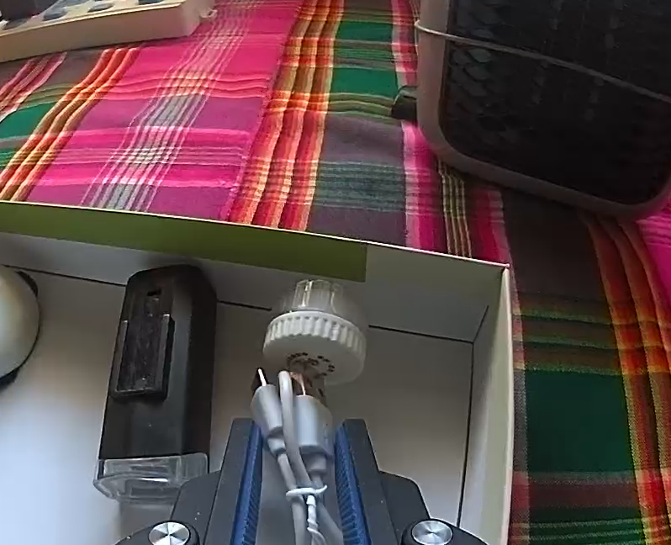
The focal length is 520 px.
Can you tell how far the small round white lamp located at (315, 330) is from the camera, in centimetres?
12.6 cm.
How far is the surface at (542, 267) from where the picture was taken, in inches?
7.1 in.
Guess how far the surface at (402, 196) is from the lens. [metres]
0.204 m.
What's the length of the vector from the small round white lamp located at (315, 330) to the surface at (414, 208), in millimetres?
90 mm.
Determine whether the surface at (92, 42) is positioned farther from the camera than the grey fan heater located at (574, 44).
Yes.
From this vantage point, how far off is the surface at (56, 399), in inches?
5.4 in.
